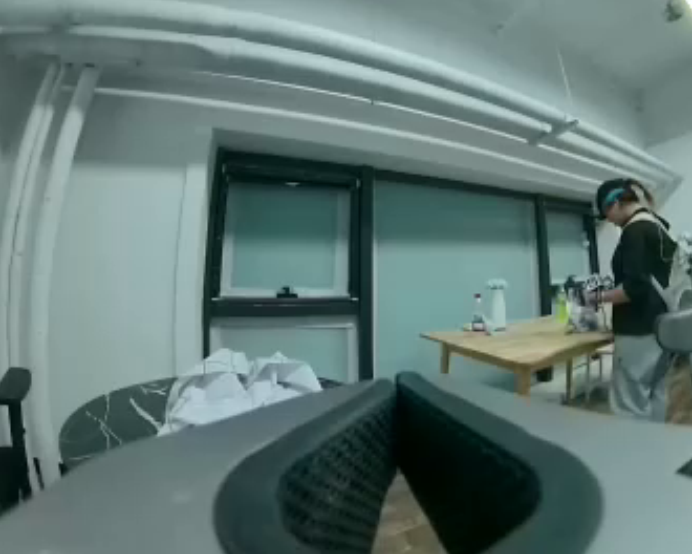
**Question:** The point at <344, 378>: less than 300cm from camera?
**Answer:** Yes

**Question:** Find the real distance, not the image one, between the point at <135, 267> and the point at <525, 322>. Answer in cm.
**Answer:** 215.8cm

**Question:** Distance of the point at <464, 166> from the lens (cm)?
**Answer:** 187.8cm

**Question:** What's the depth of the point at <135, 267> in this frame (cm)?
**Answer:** 134.3cm

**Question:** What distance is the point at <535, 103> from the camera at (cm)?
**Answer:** 140.6cm

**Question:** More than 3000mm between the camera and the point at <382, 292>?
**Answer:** No

